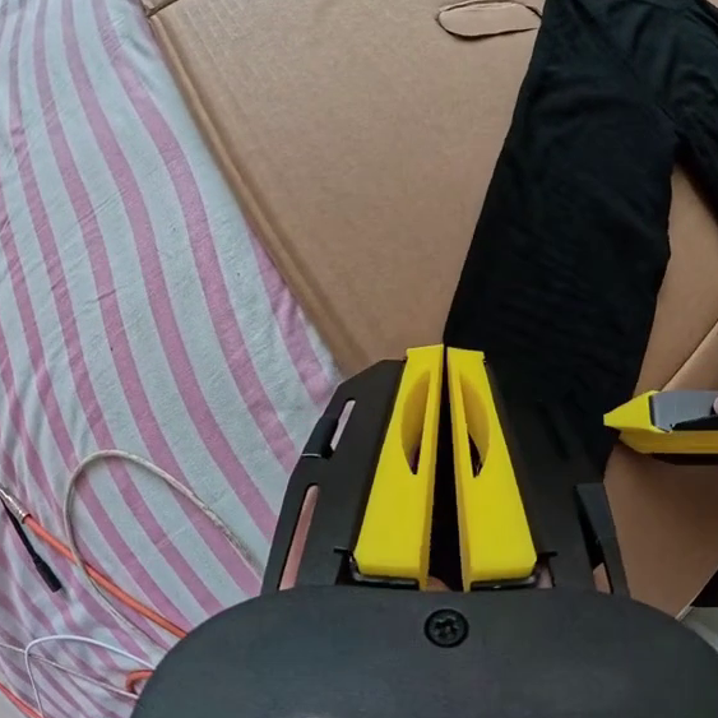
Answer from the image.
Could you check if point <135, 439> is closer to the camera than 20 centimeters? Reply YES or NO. NO
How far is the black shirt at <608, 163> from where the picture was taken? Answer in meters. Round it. The black shirt at <608, 163> appears at a camera distance of 0.24 meters.
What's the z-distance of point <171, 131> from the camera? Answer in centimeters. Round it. The camera sees point <171, 131> at a depth of 26 centimeters.
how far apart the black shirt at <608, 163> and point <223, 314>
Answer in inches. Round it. From the black shirt at <608, 163> to point <223, 314> it is 14 inches.
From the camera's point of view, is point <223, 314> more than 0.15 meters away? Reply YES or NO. YES
